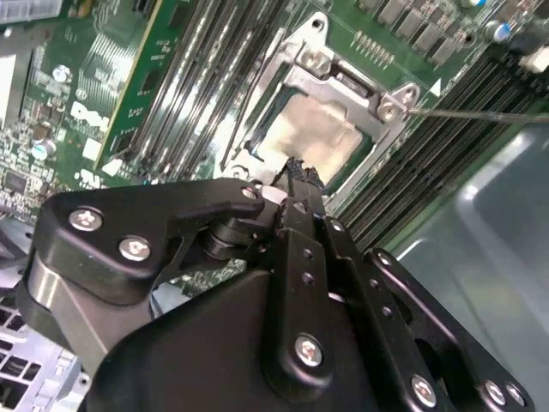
| the cpu cover @ (x=319, y=63) vs the spot at pixel (x=236, y=207) depth delta | 0.049 m |
| measured distance the spot at pixel (x=236, y=207) to the cpu cover @ (x=319, y=63) | 0.088 m |
| line length the spot at pixel (x=499, y=35) to the spot at pixel (x=214, y=206) | 0.145 m |
| distance from camera to the spot at pixel (x=358, y=23) | 0.150 m |
